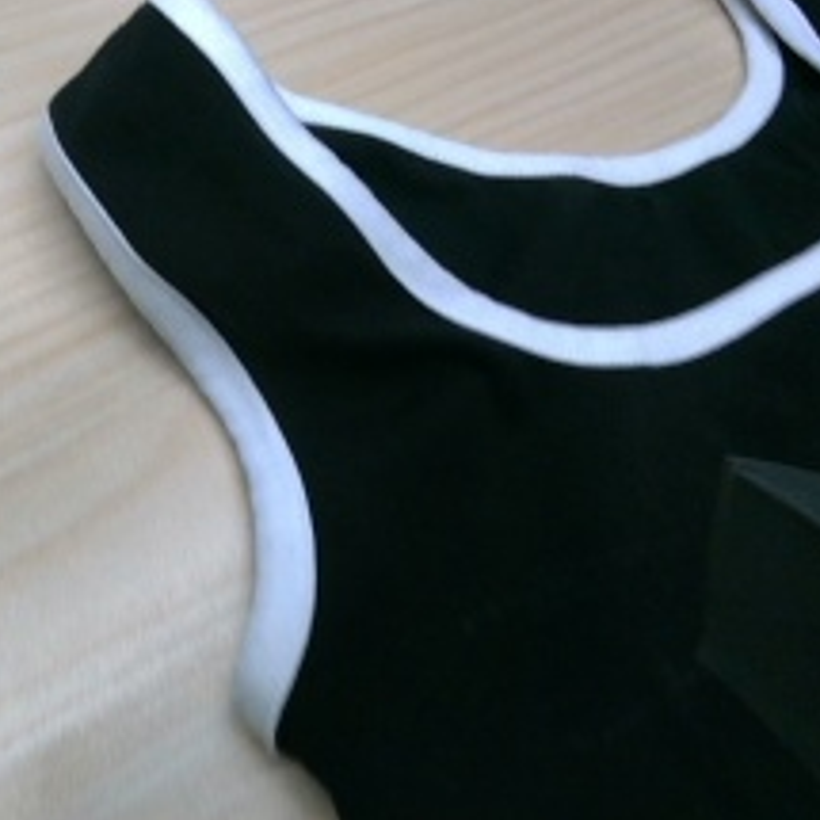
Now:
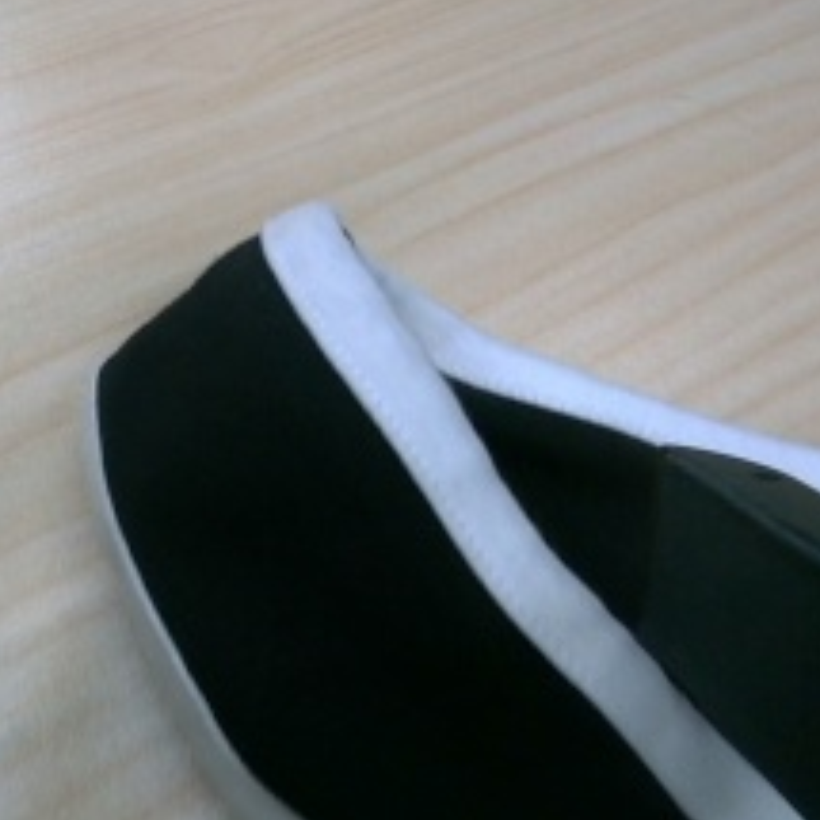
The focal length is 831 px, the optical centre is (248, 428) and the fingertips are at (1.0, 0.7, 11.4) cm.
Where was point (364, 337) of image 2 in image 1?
[244, 71]
